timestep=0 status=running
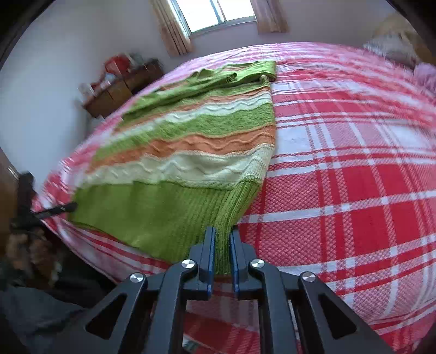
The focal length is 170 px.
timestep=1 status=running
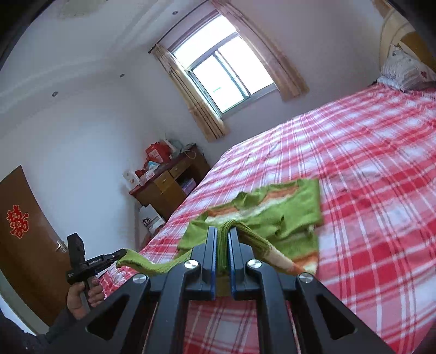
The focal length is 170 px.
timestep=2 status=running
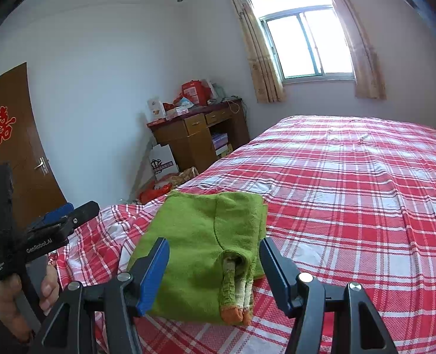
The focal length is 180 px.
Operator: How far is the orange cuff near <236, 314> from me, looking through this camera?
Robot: About 15.2 centimeters from the camera.
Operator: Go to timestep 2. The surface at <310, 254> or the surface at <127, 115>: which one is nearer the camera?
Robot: The surface at <310, 254>.
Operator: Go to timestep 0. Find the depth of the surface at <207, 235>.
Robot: It's 10.7 centimeters away.
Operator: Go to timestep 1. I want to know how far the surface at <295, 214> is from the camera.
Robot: It's 35.1 centimeters away.
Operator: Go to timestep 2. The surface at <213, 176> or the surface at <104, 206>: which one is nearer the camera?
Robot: The surface at <213, 176> is closest.
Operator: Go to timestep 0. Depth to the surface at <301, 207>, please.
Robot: It's about 11.5 centimeters away.
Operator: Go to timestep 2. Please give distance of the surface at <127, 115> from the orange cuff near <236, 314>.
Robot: Close to 191.6 centimeters.
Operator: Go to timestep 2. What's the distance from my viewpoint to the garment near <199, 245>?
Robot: It's about 26.9 centimeters away.
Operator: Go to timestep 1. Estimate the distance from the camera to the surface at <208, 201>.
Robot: Estimated at 73.2 centimeters.
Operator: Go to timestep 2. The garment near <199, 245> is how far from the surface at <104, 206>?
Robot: I'd say 161.6 centimeters.
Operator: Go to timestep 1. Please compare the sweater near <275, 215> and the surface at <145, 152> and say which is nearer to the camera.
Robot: The sweater near <275, 215> is closest.
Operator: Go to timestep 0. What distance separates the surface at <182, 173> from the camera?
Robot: Its depth is about 17.5 centimeters.
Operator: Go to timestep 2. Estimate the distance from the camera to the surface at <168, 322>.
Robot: Depth: 18.7 centimeters.
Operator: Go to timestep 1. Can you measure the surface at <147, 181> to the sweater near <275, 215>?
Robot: roughly 164.2 centimeters
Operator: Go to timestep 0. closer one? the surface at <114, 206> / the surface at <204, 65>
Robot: Closer: the surface at <114, 206>
